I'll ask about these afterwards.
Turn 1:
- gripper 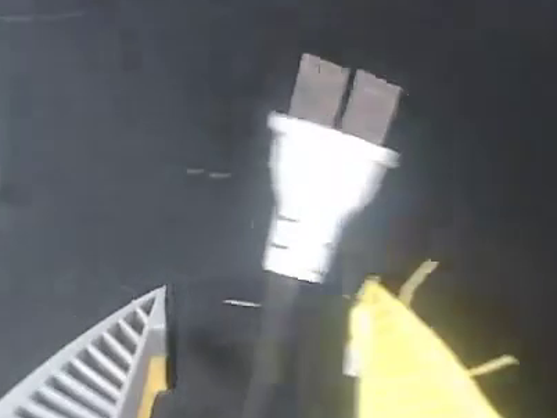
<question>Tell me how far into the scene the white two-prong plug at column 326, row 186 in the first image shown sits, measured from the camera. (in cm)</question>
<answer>15.4 cm.</answer>
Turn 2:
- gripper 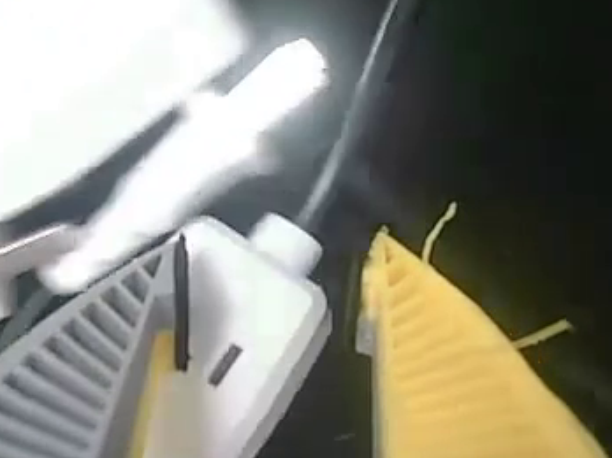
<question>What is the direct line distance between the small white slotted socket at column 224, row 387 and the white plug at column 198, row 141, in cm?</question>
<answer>4.2 cm.</answer>
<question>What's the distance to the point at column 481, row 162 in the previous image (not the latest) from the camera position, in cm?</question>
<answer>16.6 cm.</answer>
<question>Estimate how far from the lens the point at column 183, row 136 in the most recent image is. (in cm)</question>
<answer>13.7 cm.</answer>
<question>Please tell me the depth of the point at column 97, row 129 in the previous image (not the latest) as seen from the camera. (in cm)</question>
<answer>16.5 cm.</answer>
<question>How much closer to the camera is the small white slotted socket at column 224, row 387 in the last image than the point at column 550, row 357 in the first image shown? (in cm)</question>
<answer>3.7 cm.</answer>
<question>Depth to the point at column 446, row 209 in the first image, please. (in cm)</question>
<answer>16.7 cm.</answer>
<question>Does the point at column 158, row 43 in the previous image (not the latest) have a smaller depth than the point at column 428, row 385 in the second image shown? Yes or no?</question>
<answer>No.</answer>
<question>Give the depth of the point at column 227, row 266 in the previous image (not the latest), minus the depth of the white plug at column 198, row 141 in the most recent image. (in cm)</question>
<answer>3.1 cm.</answer>
